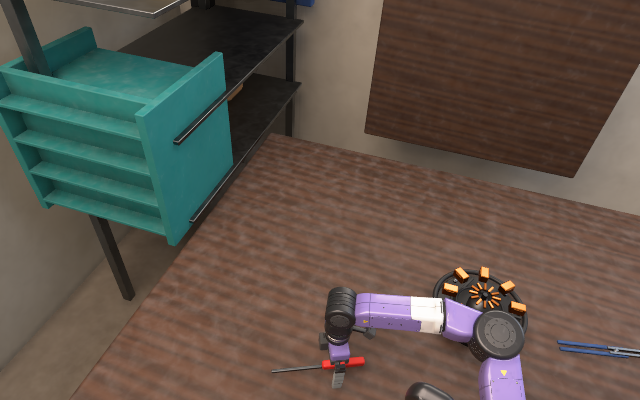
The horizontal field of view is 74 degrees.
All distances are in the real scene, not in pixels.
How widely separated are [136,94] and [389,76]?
1044 mm

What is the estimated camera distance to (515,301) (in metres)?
1.398

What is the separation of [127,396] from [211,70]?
1.004 metres

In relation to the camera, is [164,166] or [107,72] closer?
[164,166]

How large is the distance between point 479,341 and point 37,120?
56.85 inches

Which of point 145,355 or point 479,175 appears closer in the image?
point 145,355

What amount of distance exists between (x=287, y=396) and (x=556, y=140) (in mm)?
1514

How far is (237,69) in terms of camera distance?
169.6 cm

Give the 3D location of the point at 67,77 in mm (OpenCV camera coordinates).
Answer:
(-847, -411, 1434)

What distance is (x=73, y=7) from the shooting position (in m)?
1.773

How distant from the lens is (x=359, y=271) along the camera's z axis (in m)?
1.453

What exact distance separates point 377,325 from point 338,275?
46.9cm

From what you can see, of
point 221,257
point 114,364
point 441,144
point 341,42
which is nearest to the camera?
point 114,364

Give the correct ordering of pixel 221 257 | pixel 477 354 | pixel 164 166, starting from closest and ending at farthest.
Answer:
pixel 477 354
pixel 164 166
pixel 221 257

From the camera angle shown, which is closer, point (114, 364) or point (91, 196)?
point (114, 364)

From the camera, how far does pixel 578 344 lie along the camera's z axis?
128.3cm

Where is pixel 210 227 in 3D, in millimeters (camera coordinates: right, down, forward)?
(-401, 101, 1567)

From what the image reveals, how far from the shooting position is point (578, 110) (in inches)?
67.87

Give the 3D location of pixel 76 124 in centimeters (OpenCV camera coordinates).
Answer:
(-70.8, -22.0, 124.3)

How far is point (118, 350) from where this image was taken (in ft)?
3.916

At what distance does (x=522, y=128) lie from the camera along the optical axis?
184.0 centimetres

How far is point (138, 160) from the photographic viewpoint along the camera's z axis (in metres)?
1.331

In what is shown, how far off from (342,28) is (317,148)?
0.734 m
